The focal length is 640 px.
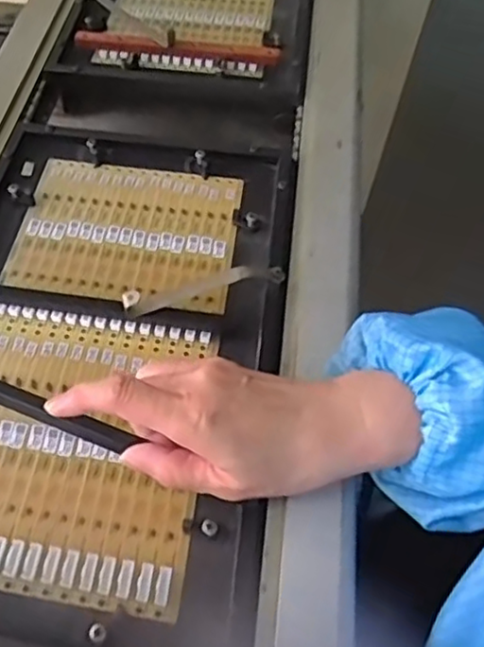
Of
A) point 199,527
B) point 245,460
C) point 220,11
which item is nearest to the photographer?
point 245,460

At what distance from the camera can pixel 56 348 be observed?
0.414 meters

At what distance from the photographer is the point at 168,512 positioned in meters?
0.366

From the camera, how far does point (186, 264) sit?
1.488 feet

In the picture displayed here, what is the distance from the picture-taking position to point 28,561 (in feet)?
1.127

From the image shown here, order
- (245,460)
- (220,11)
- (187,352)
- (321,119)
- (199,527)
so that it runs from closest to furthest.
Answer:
1. (245,460)
2. (199,527)
3. (187,352)
4. (321,119)
5. (220,11)

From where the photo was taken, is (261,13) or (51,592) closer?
(51,592)

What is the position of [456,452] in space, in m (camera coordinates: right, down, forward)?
(0.101, 0.060, 0.322)

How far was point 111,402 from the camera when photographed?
324mm

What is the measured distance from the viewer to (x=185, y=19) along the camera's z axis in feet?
1.974

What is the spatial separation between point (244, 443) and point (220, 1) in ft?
1.584

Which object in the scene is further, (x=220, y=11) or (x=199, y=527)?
(x=220, y=11)

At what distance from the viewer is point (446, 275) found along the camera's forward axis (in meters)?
2.113

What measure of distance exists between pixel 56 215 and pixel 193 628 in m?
0.292

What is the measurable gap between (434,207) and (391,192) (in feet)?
0.488

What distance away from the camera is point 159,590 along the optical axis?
34.4cm

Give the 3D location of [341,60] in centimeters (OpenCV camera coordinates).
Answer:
(9.3, -24.5, 58.2)

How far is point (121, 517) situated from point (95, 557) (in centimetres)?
2.6

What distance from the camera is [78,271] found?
0.445 m

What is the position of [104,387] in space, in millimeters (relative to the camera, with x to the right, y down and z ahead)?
(-70, 32, 325)

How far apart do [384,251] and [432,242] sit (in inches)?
6.10

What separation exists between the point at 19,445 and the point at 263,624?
0.548 feet
